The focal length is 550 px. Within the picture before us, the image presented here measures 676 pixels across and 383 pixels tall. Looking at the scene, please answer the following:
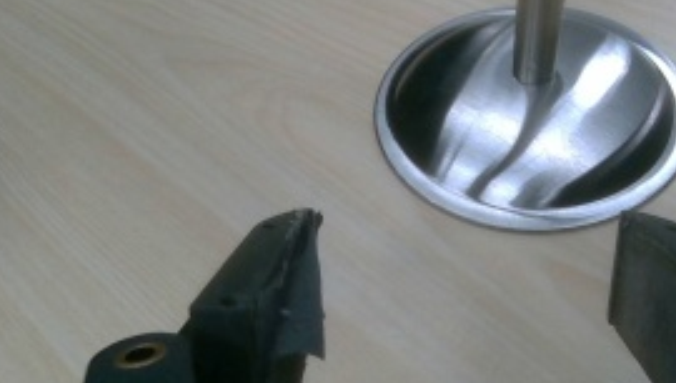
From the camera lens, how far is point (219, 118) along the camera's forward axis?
0.935ft

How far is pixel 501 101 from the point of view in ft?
0.817

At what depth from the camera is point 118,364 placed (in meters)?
0.067

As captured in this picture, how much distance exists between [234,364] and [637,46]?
0.264 metres

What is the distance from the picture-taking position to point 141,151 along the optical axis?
282 mm

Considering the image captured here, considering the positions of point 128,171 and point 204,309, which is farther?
point 128,171

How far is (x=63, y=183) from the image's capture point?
28.0 centimetres

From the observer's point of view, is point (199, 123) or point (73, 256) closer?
point (73, 256)

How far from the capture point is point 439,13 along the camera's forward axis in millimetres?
303

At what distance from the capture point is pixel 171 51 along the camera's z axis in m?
0.326

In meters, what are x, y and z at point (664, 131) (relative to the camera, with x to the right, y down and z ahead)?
(0.144, -0.027, 0.223)

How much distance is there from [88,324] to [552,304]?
18.2cm

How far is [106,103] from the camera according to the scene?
309 millimetres

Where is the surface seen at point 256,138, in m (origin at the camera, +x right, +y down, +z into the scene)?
(-0.038, -0.025, 0.272)

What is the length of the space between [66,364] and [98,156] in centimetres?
10.7

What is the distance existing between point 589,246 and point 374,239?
8.6 centimetres

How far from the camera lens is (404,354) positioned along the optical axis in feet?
0.635

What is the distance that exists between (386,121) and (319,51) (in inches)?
2.78

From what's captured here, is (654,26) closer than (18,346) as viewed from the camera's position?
No

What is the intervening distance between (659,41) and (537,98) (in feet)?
0.263

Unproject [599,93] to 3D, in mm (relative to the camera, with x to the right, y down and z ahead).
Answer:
(122, -46, 241)

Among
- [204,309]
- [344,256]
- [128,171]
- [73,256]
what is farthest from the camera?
[128,171]

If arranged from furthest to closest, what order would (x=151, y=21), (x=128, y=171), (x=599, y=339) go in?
(x=151, y=21)
(x=128, y=171)
(x=599, y=339)
